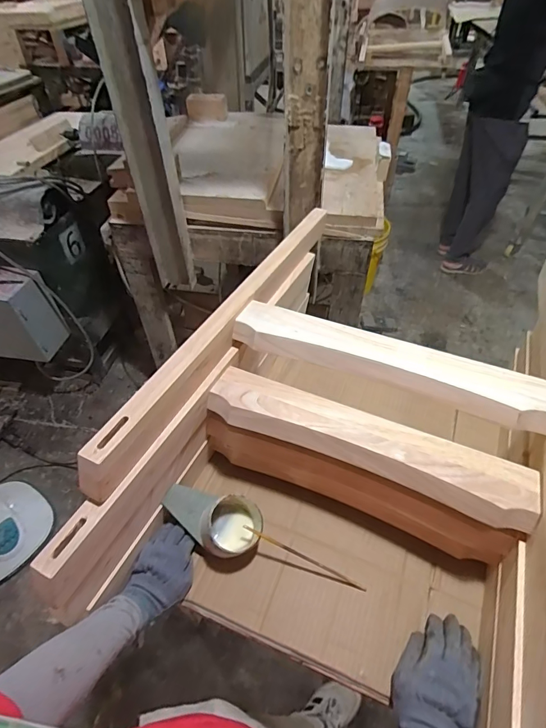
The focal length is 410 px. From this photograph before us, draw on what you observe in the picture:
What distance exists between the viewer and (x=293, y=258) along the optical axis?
0.796 m

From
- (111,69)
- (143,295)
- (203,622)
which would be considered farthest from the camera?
(143,295)

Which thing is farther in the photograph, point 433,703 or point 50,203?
point 50,203

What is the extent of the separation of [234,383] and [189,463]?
5.86 inches

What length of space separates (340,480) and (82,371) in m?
1.597

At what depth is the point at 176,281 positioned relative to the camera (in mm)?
1377

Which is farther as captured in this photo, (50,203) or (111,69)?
(50,203)

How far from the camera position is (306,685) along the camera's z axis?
1.086 meters

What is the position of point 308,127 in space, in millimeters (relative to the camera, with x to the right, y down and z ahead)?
(83, -564, 1008)

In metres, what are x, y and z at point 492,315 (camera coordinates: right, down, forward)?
(1.204, -0.261, 2.261)

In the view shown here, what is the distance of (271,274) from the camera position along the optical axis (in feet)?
2.350

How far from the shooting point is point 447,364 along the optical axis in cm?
57.5

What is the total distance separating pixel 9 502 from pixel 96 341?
0.755 m

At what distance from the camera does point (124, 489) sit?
476mm

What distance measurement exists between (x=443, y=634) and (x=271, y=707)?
0.854 metres

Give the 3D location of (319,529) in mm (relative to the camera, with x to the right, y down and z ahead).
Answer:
(73, 260, 625)

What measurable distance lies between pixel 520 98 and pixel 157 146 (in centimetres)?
188.3

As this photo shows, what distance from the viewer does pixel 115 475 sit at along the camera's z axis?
46.1 centimetres

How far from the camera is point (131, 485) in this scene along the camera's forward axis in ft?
1.592

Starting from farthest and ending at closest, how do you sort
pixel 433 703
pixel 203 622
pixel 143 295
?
pixel 143 295, pixel 203 622, pixel 433 703

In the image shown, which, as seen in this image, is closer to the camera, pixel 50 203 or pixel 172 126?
pixel 50 203

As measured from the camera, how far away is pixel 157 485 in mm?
551

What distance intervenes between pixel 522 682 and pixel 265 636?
0.291 m
